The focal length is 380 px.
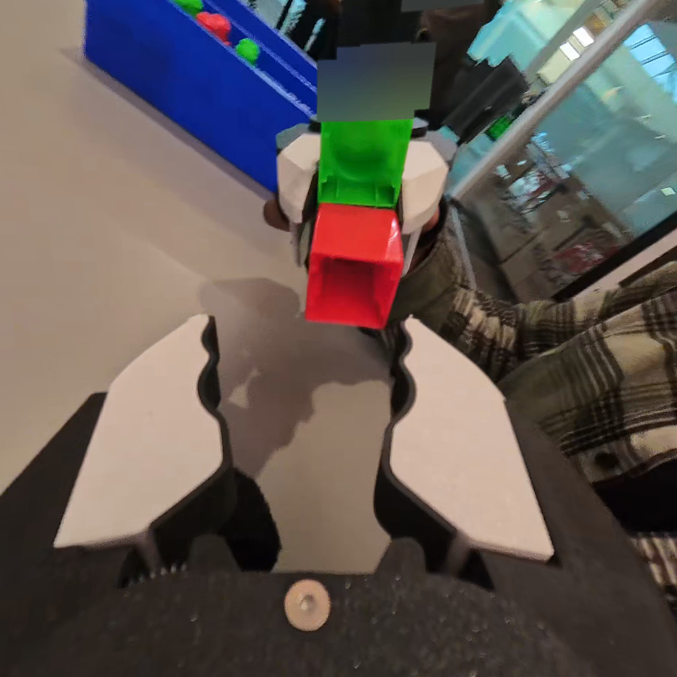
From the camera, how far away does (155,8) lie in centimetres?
35.4

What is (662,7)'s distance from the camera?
335.7cm

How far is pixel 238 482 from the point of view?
0.743 feet

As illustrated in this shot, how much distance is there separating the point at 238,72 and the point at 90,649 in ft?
1.518

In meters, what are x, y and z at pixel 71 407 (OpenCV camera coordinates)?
(-0.146, 0.038, 0.193)

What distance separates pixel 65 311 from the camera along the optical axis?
0.222 metres

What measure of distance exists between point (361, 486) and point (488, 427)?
22.1cm

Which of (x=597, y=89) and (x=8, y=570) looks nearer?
(x=8, y=570)

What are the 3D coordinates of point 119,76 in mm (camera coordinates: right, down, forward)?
(-242, -286, 401)

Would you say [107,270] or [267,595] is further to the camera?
[107,270]

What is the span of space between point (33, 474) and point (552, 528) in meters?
0.093

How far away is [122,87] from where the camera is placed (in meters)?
0.406

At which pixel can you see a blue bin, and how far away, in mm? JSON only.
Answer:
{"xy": [178, 93], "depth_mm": 404}

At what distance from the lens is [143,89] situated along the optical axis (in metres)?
0.408

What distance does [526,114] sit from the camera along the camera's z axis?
369.7 centimetres

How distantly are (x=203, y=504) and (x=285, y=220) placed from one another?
211mm

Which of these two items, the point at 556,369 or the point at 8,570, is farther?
the point at 556,369

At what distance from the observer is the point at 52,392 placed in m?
0.192

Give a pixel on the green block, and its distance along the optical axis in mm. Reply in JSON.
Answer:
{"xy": [362, 156], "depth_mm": 150}

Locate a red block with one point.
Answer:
[214, 23]
